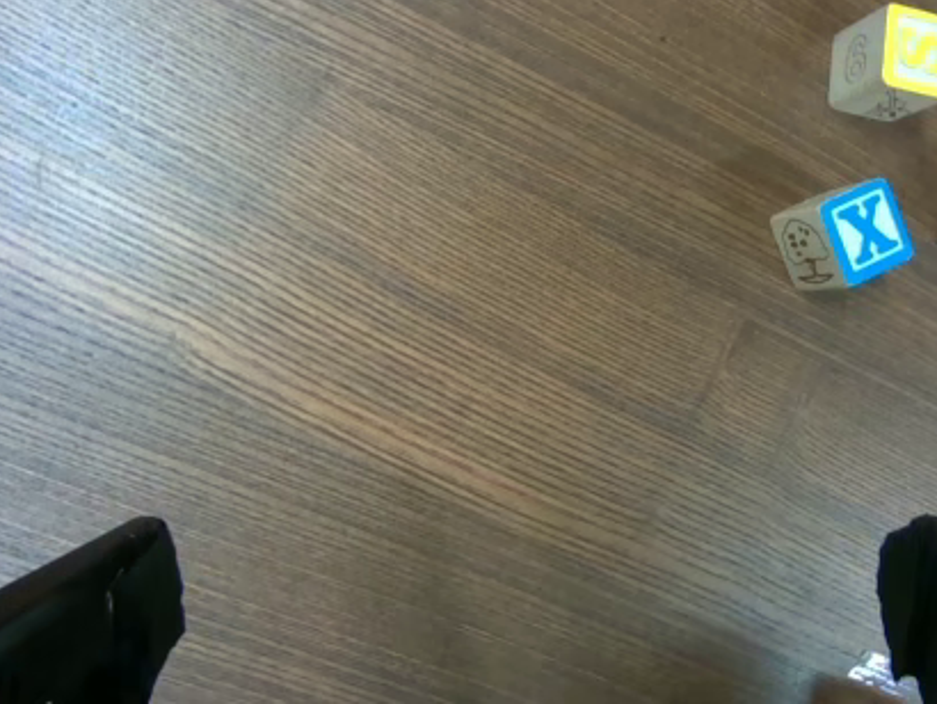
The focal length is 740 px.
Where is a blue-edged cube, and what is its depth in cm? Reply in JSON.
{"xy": [844, 238], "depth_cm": 24.6}
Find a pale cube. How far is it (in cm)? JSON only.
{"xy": [894, 53], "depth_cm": 25.6}
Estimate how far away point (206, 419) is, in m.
0.22
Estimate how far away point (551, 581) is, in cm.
24.7
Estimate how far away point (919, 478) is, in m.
0.29
